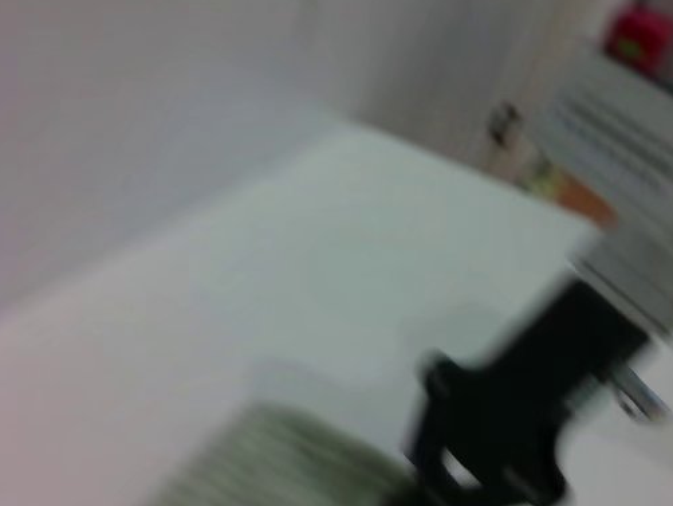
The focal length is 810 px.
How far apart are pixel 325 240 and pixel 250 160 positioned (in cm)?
9.7

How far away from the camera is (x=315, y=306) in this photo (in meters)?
0.545

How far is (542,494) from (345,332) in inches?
8.23

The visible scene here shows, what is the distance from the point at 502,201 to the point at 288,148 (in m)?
0.213

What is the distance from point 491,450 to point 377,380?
14.4 centimetres

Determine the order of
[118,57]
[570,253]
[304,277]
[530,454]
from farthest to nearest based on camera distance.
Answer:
[570,253] → [304,277] → [118,57] → [530,454]

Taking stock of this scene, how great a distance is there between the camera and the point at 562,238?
0.741m

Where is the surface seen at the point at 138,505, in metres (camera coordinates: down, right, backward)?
(0.114, -0.089, -0.374)

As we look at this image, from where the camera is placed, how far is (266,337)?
0.502m

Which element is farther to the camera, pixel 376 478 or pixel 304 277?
pixel 304 277

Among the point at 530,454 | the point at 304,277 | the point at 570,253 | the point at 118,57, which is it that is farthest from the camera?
the point at 570,253

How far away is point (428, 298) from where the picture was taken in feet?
1.943

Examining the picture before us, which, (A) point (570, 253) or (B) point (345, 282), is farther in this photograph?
(A) point (570, 253)

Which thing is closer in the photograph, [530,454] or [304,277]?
[530,454]

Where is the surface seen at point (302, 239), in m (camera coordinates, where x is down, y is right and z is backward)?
(-0.010, -0.026, -0.621)

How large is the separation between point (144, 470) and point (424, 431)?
13.4 centimetres

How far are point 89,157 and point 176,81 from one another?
0.079 m

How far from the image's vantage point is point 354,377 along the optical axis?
48.8 cm

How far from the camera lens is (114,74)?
0.457 meters

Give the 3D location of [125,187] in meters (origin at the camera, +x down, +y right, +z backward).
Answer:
(-0.042, -0.133, -0.520)

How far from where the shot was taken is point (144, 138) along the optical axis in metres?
0.514

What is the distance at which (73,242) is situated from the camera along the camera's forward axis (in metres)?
0.496

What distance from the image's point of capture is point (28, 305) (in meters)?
0.479
